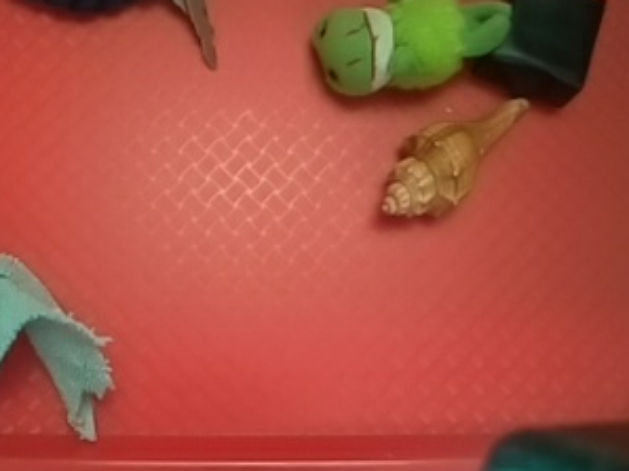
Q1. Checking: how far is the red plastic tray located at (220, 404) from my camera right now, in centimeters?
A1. ~28.4 cm.

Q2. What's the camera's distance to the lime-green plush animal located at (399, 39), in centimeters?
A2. ~28.6 cm.

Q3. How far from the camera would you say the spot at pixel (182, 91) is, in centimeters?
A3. ~30.3 cm.

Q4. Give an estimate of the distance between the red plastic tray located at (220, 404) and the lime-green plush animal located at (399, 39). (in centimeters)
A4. ~16.4 cm.

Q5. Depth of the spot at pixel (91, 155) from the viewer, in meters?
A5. ~0.293 m.

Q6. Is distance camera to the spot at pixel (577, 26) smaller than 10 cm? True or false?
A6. False.

